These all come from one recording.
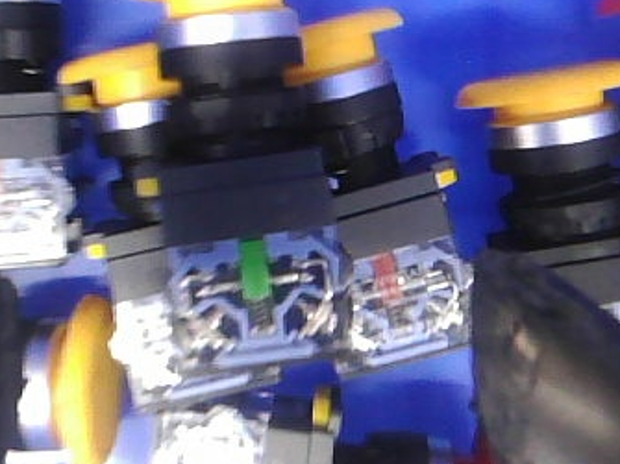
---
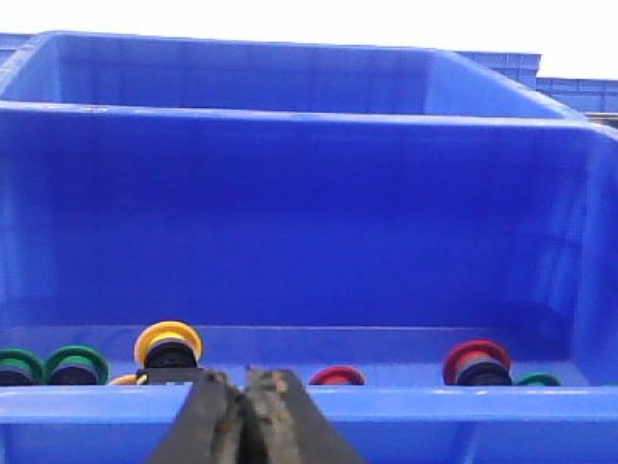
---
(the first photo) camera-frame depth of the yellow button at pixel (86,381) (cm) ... 19.4
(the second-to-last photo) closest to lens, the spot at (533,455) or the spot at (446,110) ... spot at (533,455)
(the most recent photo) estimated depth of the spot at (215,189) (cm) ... 50.4
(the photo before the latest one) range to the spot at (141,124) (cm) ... 19.2
